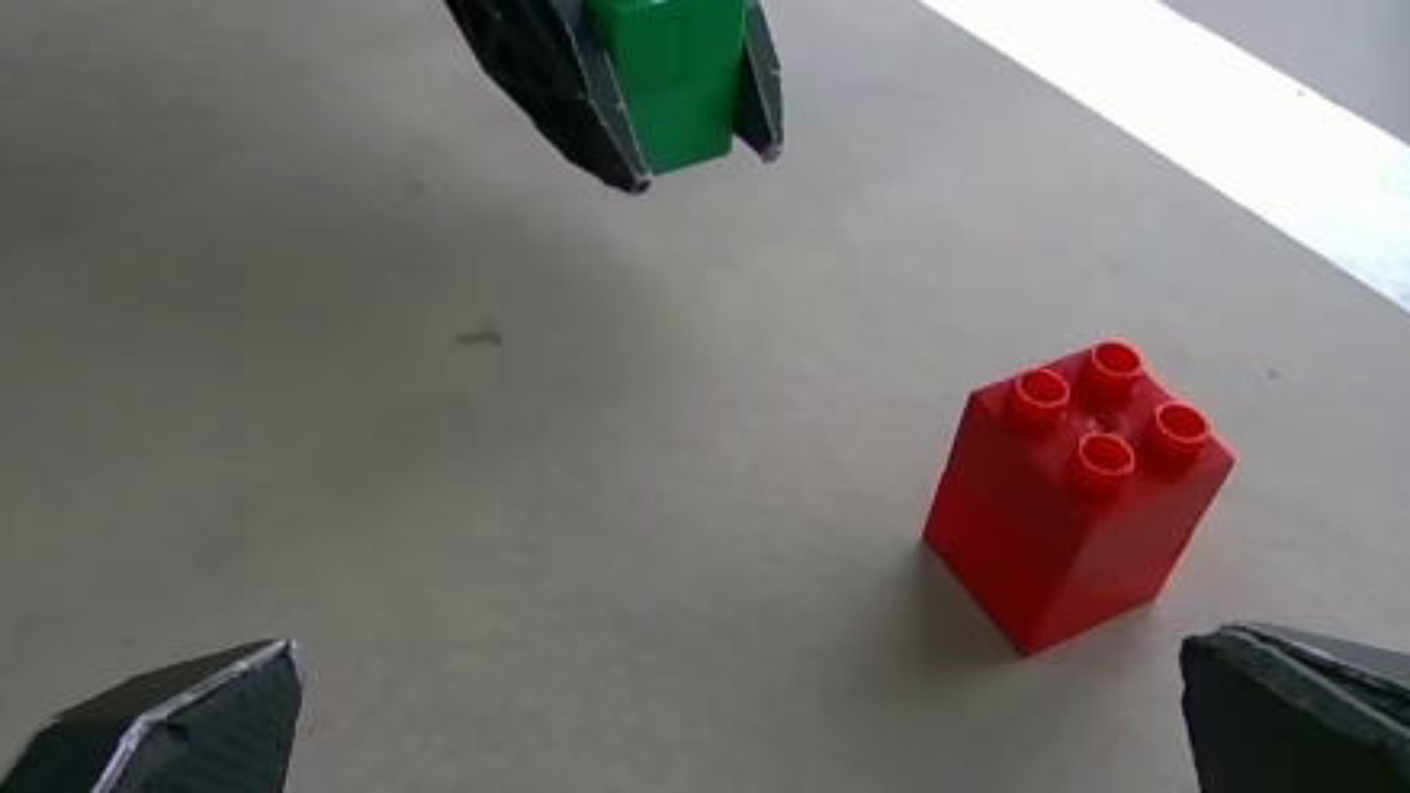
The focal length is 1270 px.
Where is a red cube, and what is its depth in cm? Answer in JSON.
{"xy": [1080, 479], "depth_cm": 19.1}
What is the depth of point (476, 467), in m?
0.236
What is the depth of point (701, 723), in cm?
20.3
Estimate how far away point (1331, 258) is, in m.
0.285
